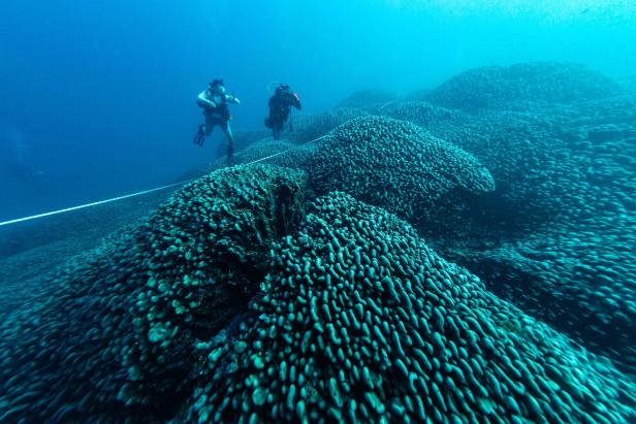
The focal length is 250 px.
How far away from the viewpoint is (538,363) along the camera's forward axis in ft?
7.63

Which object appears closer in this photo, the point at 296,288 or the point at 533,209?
the point at 296,288

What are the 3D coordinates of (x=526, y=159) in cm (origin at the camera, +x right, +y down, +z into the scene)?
(523, -132, 628)

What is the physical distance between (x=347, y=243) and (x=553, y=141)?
7.09 metres

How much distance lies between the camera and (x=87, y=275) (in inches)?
149

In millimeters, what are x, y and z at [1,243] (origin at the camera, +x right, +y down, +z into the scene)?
(-13181, 1333, 10398)

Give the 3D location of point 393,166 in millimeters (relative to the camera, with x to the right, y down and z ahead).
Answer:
(1703, -1019, 5602)

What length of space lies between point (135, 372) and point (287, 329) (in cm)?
166

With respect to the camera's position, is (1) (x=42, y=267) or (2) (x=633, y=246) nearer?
(2) (x=633, y=246)

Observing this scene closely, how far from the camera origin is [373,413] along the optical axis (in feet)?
6.49

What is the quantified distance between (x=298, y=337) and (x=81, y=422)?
2322 mm

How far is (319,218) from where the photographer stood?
387 cm

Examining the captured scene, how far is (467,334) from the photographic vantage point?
94.5 inches

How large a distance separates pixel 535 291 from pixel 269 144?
32.9 feet

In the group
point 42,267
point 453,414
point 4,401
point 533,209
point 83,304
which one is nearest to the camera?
point 453,414

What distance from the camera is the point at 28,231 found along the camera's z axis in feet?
37.2

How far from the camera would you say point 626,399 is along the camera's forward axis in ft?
7.70

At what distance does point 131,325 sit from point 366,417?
8.53ft

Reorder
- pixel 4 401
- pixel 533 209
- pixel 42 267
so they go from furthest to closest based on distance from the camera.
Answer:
pixel 42 267
pixel 533 209
pixel 4 401

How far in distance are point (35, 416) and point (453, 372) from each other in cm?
408

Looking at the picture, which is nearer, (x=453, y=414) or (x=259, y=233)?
(x=453, y=414)

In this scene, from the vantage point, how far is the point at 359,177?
5508 mm

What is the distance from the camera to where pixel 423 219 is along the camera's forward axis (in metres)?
5.37
